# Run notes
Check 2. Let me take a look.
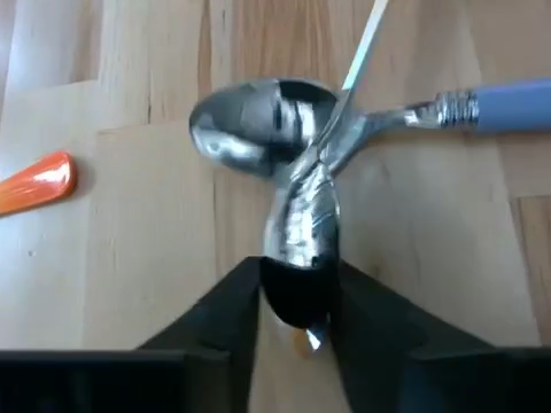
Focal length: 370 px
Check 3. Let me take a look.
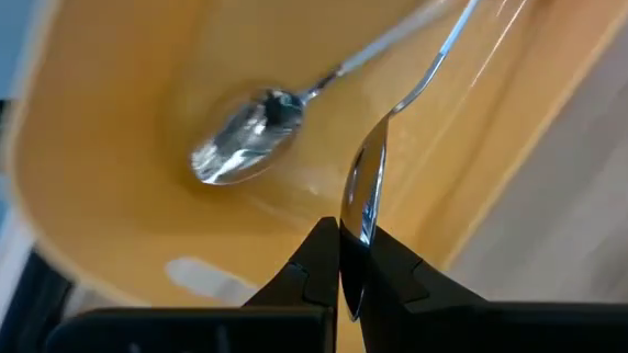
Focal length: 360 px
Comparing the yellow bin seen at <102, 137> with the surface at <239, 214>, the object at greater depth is the surface at <239, 214>.
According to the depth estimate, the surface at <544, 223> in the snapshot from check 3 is 17.9 centimeters from the camera.
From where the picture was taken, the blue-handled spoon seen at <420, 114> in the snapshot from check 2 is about 10.7 centimeters away.
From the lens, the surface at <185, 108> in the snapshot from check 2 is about 12.8 centimeters away.
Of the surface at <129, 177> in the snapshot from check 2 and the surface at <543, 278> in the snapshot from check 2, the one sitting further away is the surface at <129, 177> in the snapshot from check 2.
